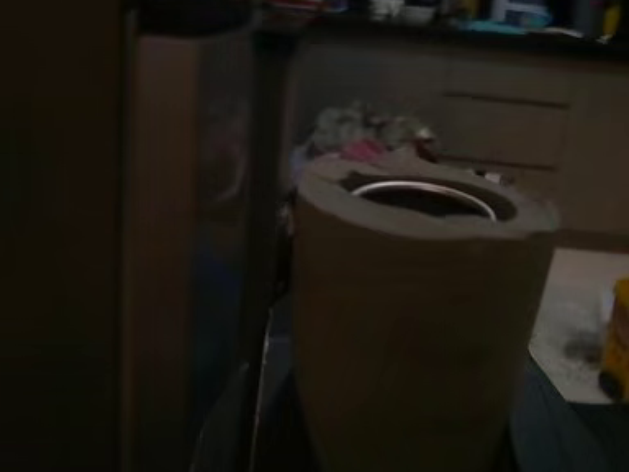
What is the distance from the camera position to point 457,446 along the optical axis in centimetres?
6.6

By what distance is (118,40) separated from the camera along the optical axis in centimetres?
47.8

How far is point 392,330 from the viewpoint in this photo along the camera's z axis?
0.061 meters

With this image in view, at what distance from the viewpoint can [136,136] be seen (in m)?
0.510

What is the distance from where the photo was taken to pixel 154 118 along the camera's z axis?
506mm

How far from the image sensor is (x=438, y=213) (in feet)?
0.243

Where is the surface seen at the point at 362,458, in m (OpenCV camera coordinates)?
(0.005, 0.022, 0.068)

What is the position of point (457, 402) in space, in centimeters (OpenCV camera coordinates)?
(1.3, 1.5, 6.4)

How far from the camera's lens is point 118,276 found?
1.807 ft

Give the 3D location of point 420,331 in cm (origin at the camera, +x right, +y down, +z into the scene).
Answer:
(1.0, 0.8, 6.1)

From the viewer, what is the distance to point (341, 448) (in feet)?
0.224

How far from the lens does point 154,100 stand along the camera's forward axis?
50.1cm
